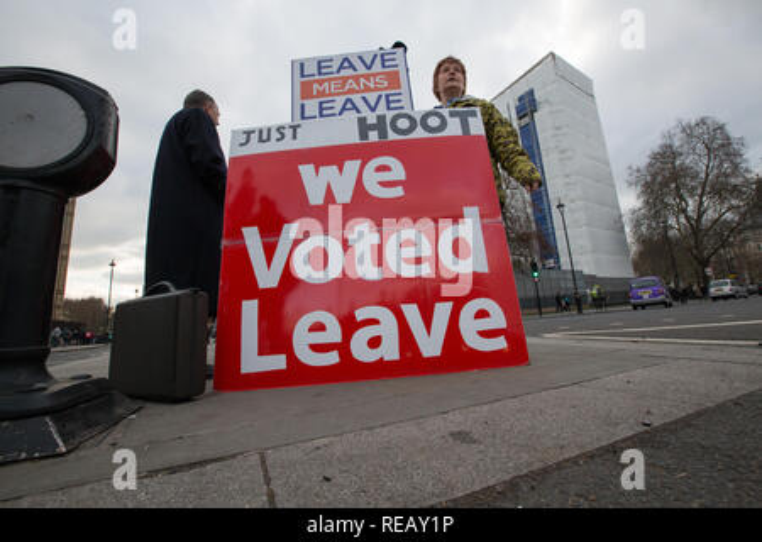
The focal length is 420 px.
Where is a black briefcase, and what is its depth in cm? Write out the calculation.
Position in the image: (161, 344)
Edges: (148, 398), (175, 290)
Apparent size = √((175 − 148)² + (398 − 290)²) = 111 px
True size ≈ 41.1 cm
Distance = focal length × true size ÷ apparent size = 420 × 41.1 ÷ 111 = 155.5 cm
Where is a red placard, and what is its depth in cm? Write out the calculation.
Position in the image: (364, 256)
Edges: (222, 290), (500, 222)
Apparent size = √((500 − 222)² + (290 − 222)²) = 286 px
True size ≈ 127.9 cm
Distance = focal length × true size ÷ apparent size = 420 × 127.9 ÷ 286 = 187.8 cm
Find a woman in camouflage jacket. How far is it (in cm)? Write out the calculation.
Position in the image: (491, 126)
Edges: (439, 61), (534, 188)
Apparent size = √((534 − 439)² + (188 − 61)²) = 159 px
True size ≈ 90.0 cm
Distance = focal length × true size ÷ apparent size = 420 × 90.0 ÷ 159 = 237.7 cm
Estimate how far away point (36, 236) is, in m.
1.203
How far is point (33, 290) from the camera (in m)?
1.197
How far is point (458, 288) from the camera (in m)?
1.855
